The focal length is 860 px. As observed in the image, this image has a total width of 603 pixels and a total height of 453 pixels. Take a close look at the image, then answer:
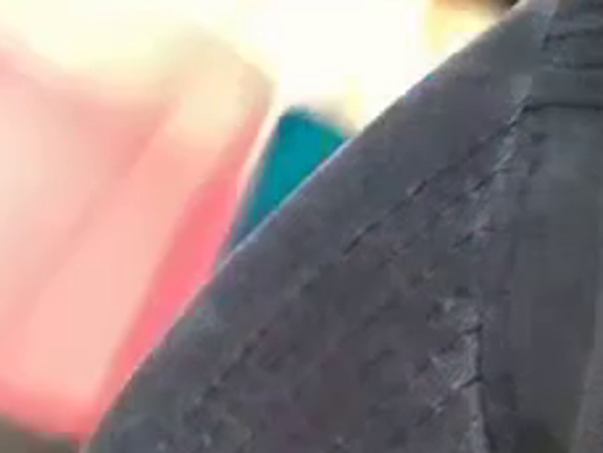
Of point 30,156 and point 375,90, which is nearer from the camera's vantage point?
point 30,156

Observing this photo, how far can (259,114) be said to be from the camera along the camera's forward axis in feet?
1.511

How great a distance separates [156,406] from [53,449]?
0.226 meters

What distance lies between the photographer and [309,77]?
49.4cm

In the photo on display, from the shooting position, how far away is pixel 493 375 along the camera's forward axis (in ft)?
0.346

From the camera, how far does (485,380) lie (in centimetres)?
10.6

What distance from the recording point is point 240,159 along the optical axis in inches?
17.25

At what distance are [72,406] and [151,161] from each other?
12.3 cm

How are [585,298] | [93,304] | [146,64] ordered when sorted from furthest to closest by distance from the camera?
[146,64] > [93,304] > [585,298]

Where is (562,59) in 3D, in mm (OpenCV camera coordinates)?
(33, -21, 105)

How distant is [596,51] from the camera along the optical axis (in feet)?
0.340

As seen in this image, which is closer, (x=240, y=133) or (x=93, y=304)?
(x=93, y=304)

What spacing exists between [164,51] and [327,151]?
116mm

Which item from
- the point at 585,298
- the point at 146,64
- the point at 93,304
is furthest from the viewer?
the point at 146,64

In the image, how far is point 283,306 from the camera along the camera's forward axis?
4.48 inches

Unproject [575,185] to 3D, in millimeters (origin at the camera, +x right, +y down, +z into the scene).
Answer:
(34, -5, 104)

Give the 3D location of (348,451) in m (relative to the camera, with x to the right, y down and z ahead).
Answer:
(0.006, 0.030, 0.112)

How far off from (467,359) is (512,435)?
0.037 ft

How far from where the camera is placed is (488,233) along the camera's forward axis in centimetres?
10.7

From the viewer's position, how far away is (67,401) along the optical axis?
13.32 inches

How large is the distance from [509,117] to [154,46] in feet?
1.197

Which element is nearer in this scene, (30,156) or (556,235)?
(556,235)
